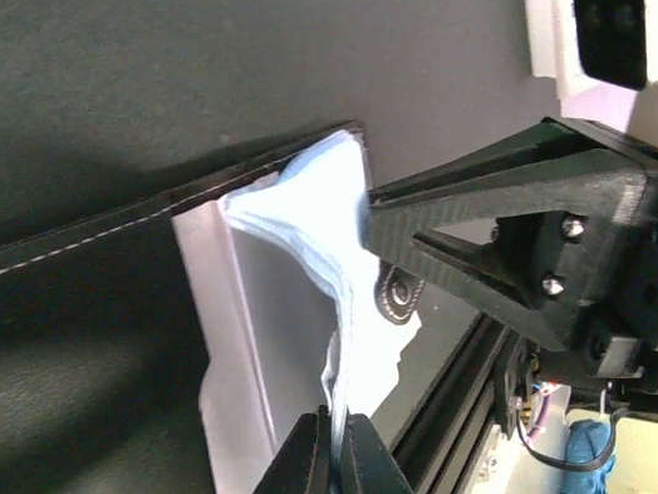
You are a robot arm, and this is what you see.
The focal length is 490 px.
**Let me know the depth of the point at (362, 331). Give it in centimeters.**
About 17 cm.

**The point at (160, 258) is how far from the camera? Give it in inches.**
About 4 in.

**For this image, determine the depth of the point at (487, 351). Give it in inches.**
About 13 in.

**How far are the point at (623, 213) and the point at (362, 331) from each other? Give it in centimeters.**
About 9 cm.

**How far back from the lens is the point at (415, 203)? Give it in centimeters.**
About 15 cm.

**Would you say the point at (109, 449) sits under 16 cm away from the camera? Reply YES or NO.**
YES.

